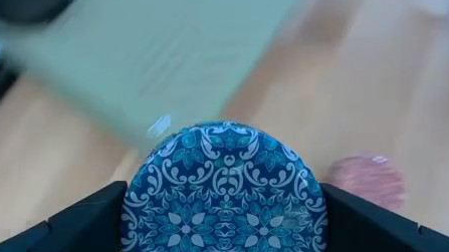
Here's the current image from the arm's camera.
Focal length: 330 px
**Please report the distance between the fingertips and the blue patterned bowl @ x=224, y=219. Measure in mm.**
18 mm

